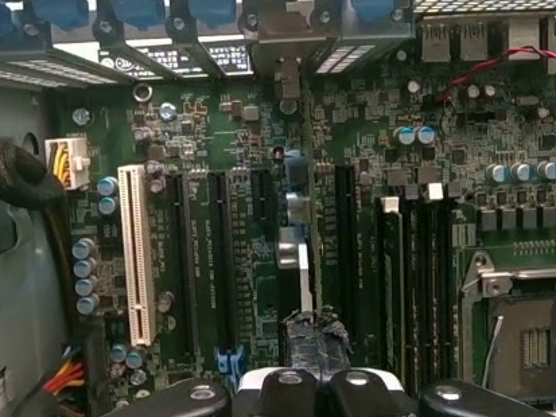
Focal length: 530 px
Could you figure out which of the spot at pixel 492,249 and the spot at pixel 354,58 is farther away?
The spot at pixel 492,249.
Could you figure out which of the spot at pixel 532,66 and the spot at pixel 288,260 is farther away?
The spot at pixel 532,66.
Find the depth of the spot at pixel 516,186.
Around 26.2 centimeters.
I'd like the distance from the camera to the spot at pixel 348,74.
Around 25.4 centimeters.
Tell me the distance from the viewpoint to the spot at pixel 185,370.
Around 27.4 centimeters.
